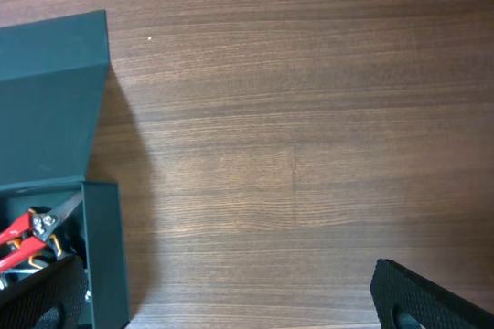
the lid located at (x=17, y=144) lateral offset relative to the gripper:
25cm left.
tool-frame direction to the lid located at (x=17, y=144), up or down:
Down.
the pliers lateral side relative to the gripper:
Left.
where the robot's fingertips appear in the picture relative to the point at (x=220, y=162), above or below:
Below.
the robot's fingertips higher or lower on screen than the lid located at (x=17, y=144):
Lower.
